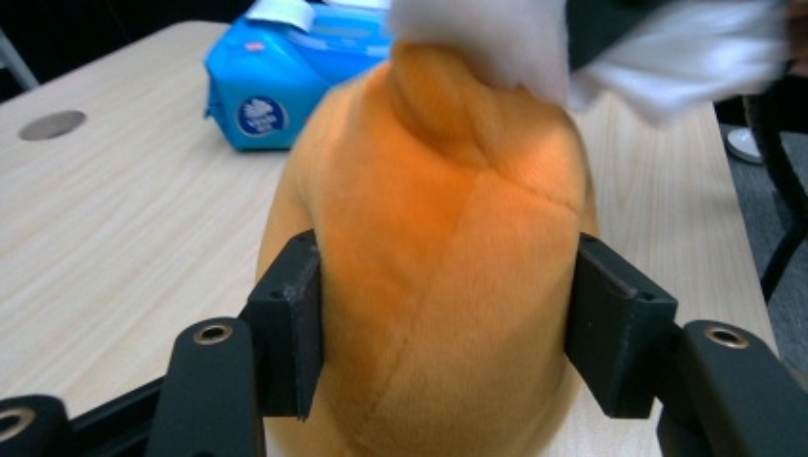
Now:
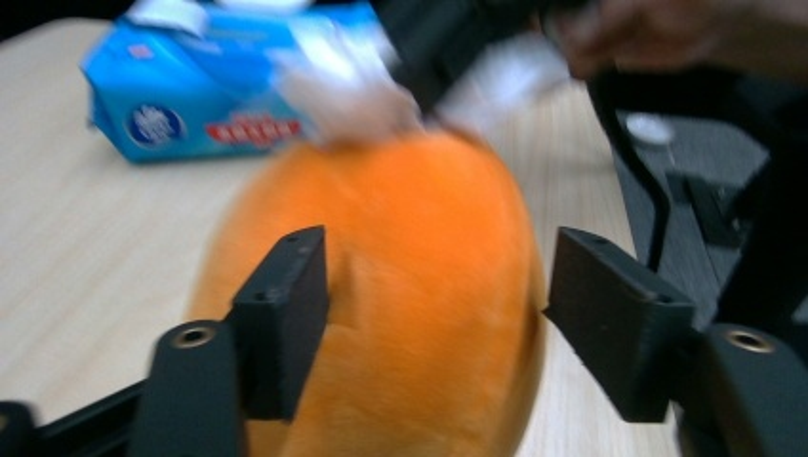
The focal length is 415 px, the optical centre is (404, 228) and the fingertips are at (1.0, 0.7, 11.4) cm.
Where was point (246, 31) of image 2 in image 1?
[350, 28]
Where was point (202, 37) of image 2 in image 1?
[309, 31]
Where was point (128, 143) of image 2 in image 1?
[237, 133]
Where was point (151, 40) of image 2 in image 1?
[264, 36]
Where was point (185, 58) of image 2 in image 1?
[294, 52]
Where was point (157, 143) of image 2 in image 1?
[262, 134]
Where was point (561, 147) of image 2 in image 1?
[668, 163]
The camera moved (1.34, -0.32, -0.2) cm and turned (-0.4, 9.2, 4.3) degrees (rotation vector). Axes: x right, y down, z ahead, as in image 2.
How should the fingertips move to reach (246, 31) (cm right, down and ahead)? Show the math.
Same point in image 1: (350, 28)
Lens distortion: small
Without the rotation = (350, 28) rotated by (0.4, -9.2, -4.3) degrees = (264, 24)
Shift in x = 264 - 246 = 18 px
Pixels from centre = 264 - 404 = -140 px
Depth = (focal length * move right - pixels from centre * move ahead) / shift = (415 * 1.34 - (-140) * (-0.2)) / 18 = (556.1 - 28) / 18 = 528.1 / 18 = 29.3 cm
Right of the camera ~ -11.2 cm
Down from the camera ~ -14.1 cm
Offset = (right, down, depth) - fingertips = (-11.2, -14.1, 29.3) - (1.0, 0.7, 11.4) = (-12.2, -14.8, 17.9) cm
Between the fingers? no
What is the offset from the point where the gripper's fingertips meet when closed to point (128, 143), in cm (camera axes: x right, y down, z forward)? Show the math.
Same point in image 1: (237, 133)
Lens distortion: small, but there's too little parallax to triangulate reliably
Depth ~ 27.2 cm
Right of the camera ~ -18.3 cm
Down from the camera ~ -5.6 cm
Offset = (right, down, depth) - fingertips = (-18.3, -5.6, 27.2) - (1.0, 0.7, 11.4) = (-19.3, -6.3, 15.8) cm
Between the fingers? no
